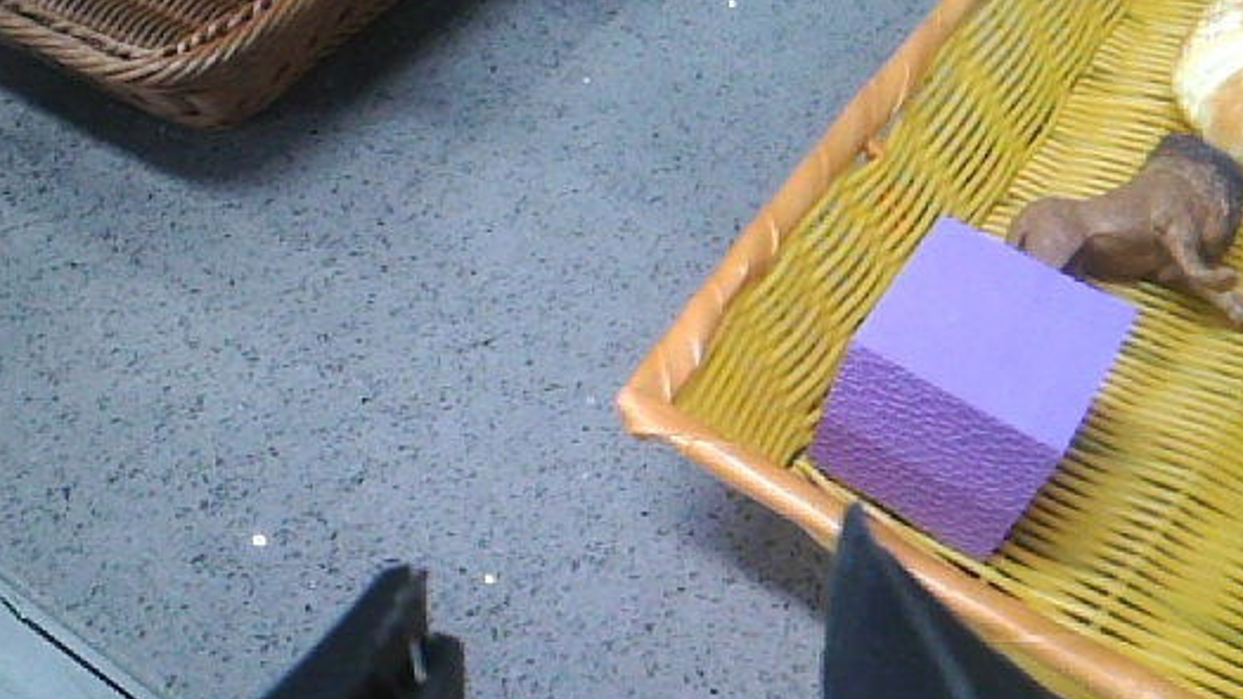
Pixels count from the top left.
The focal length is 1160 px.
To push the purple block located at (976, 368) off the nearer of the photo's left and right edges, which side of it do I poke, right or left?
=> left
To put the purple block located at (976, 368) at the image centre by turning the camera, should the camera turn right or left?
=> right
